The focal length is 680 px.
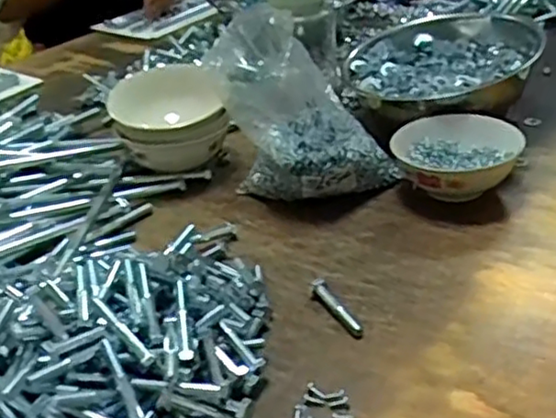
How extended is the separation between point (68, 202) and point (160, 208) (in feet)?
0.350

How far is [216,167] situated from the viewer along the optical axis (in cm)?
85.9

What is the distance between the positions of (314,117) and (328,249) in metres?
0.151

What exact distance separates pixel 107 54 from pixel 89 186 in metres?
0.612

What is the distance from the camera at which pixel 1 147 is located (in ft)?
2.774

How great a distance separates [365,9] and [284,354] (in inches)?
39.17

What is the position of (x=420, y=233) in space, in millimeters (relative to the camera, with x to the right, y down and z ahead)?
(142, 25, 682)

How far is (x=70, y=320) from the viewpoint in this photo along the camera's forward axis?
51.9 centimetres

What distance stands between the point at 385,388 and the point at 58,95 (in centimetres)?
84.7

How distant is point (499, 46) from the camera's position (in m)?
0.932

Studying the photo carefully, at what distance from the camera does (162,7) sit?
1.484m

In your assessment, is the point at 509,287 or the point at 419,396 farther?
the point at 509,287

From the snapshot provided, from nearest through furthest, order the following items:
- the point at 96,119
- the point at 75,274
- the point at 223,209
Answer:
the point at 75,274, the point at 223,209, the point at 96,119

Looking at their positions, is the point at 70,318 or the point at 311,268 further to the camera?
the point at 311,268

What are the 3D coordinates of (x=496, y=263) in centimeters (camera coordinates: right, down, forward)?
(20.1, 5.0, 63.0)

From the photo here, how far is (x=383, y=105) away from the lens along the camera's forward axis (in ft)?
2.763

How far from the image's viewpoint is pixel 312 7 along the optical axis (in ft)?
2.686

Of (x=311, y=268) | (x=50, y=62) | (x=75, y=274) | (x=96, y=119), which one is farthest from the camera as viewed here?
(x=50, y=62)

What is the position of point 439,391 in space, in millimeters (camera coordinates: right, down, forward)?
(119, 135, 506)

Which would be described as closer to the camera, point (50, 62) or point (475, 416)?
point (475, 416)

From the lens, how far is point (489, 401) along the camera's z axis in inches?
19.42

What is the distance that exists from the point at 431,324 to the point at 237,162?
14.95 inches

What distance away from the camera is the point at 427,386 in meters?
0.512
